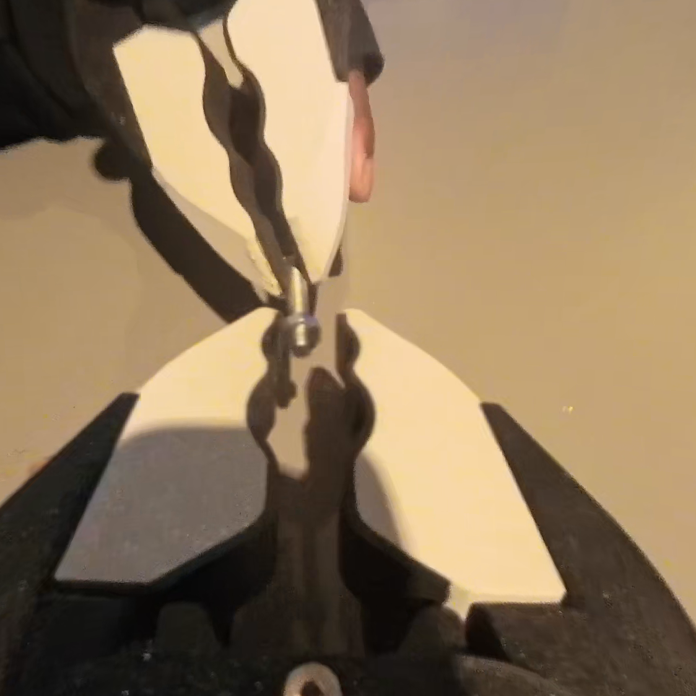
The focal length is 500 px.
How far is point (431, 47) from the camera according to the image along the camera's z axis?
12.85 inches

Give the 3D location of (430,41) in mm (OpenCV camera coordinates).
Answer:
(50, -200, 330)

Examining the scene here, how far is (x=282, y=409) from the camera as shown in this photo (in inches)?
7.64

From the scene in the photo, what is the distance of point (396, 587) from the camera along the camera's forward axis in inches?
2.75

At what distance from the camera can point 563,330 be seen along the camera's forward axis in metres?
0.222

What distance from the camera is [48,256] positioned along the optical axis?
224mm

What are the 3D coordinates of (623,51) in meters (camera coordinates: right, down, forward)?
(0.172, -0.189, 0.332)

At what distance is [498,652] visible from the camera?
0.193ft

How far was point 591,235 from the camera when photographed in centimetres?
25.1

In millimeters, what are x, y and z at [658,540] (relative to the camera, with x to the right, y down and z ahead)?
(104, 66, 180)

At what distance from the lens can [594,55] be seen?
1.078 ft

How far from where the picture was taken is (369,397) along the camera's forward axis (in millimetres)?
94
